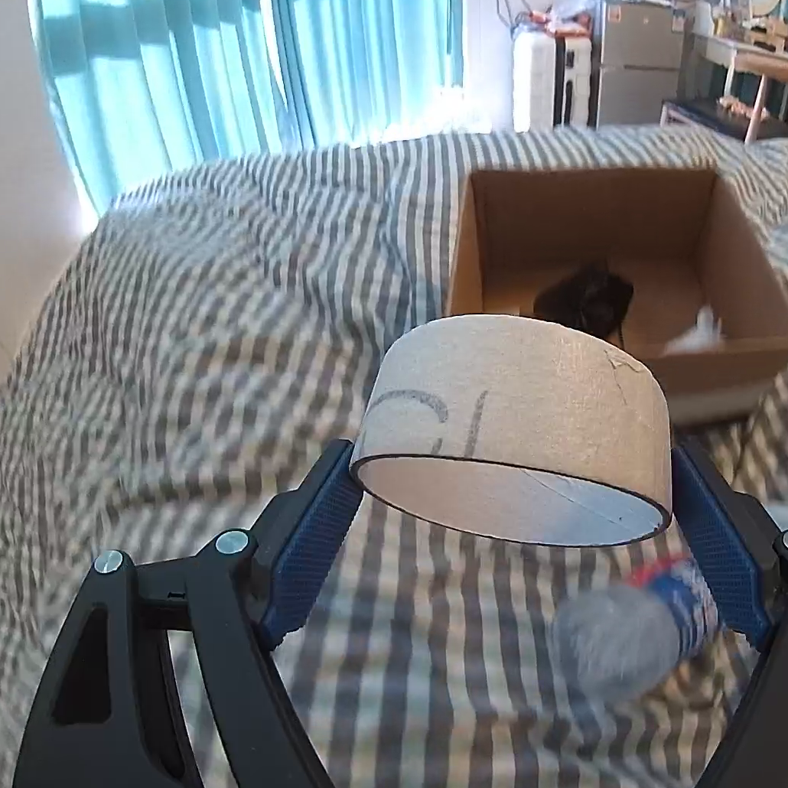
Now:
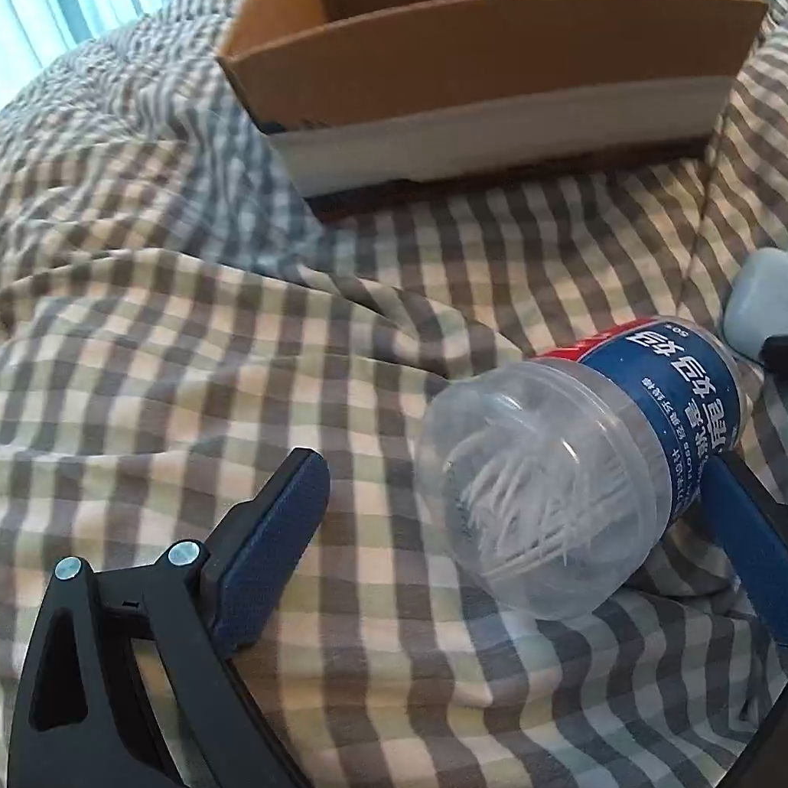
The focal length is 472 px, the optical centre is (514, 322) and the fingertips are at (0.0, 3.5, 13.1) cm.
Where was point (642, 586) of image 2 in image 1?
[661, 697]
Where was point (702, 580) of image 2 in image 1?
[697, 698]
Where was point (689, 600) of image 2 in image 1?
[687, 707]
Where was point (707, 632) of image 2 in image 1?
[695, 725]
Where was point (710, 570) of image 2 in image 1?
[703, 692]
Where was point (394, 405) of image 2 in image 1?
[534, 588]
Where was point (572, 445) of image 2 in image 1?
[631, 623]
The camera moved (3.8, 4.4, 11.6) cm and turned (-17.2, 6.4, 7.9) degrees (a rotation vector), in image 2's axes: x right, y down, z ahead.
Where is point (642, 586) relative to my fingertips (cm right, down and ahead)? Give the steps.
In image 1: (661, 697)
Lens distortion: too large to triangulate
Estimated depth ≈ 12.7 cm
Right of the camera ≈ 4.0 cm
Down from the camera ≈ 8.2 cm
Offset = (right, down, depth) − fingertips = (4.0, 8.2, 12.7) − (0.0, 3.5, 13.1) = (4.0, 4.7, -0.4) cm
If I closed now, would that point be between the fingertips? no
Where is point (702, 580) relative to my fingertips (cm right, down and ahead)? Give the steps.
In image 1: (697, 698)
Lens distortion: too large to triangulate
Estimated depth ≈ 12.9 cm
Right of the camera ≈ 6.2 cm
Down from the camera ≈ 8.4 cm
Offset = (right, down, depth) − fingertips = (6.2, 8.4, 12.9) − (0.0, 3.5, 13.1) = (6.2, 4.9, -0.2) cm
If I closed now, would that point be between the fingertips? no
